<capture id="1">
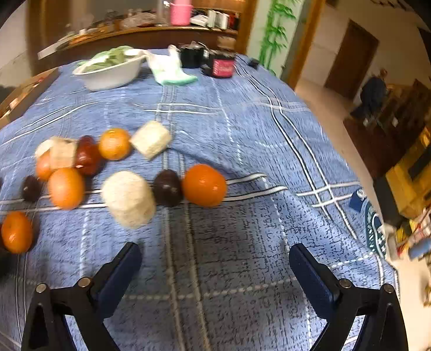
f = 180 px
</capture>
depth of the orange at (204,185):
0.120 m
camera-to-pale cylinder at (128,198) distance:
0.102 m
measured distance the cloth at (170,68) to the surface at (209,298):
0.349 m
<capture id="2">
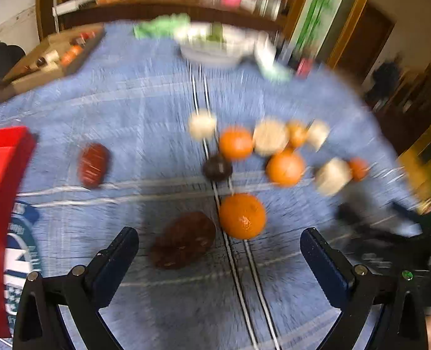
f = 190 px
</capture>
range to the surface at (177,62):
0.295 m
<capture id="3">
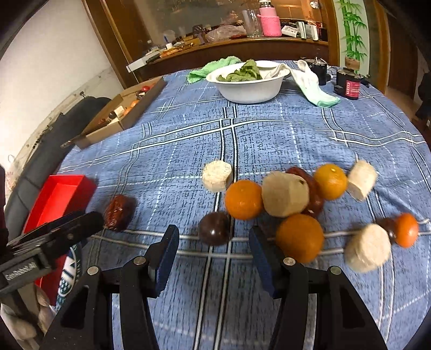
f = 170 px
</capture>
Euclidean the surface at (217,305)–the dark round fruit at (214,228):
0.062 m
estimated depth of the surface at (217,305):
0.101 m
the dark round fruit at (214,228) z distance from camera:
0.122 m
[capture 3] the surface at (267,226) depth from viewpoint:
0.130 m
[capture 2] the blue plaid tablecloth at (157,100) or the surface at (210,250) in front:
The surface at (210,250)
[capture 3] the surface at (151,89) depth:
0.397 m
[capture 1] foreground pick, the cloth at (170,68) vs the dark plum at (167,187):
The dark plum
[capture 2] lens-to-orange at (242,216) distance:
0.136 m
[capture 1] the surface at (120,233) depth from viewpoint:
0.115 m
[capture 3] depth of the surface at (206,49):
0.578 m
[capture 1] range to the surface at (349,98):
3.127 m
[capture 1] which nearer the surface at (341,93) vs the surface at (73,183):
The surface at (73,183)
